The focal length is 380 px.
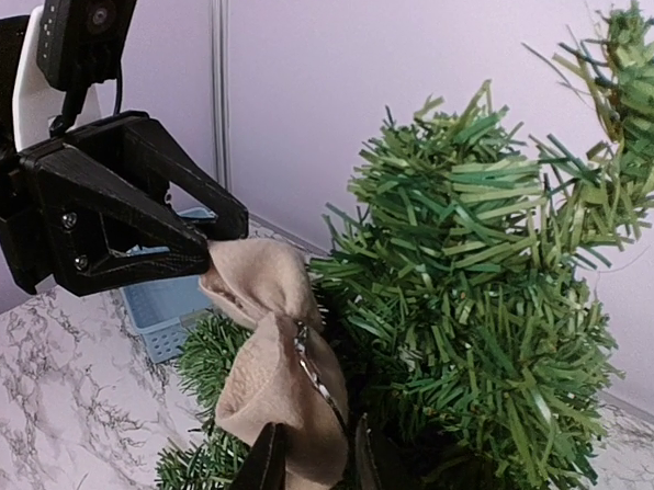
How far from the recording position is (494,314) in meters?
0.098

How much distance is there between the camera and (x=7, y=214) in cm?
12.2

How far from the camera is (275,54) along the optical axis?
0.685m

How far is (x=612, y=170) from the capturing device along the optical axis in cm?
6.6

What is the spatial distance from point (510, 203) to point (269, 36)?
737 millimetres

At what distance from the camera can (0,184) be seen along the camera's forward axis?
115 mm

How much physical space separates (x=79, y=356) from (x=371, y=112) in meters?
0.626

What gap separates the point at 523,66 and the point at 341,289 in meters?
0.469

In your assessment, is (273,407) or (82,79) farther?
(82,79)

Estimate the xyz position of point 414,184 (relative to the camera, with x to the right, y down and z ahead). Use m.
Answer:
(0.024, -0.017, 0.102)

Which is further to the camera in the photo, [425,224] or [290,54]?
[290,54]

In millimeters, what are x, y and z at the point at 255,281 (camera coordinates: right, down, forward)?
(-25, 12, 128)

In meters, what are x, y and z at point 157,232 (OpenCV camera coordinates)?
(-0.061, -0.004, 0.128)

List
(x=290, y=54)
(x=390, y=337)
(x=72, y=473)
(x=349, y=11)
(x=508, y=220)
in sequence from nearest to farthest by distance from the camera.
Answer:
1. (x=508, y=220)
2. (x=390, y=337)
3. (x=72, y=473)
4. (x=349, y=11)
5. (x=290, y=54)

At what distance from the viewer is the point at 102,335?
21.00 inches

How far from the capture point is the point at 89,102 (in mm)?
160

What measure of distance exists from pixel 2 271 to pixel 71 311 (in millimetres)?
182

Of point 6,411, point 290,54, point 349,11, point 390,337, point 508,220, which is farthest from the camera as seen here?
point 290,54

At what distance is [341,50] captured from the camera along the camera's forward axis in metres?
0.596

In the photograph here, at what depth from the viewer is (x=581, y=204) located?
80 mm

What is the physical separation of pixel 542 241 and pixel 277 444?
8.4 centimetres

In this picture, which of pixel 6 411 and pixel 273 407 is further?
pixel 6 411

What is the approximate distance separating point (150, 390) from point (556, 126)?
0.667 meters
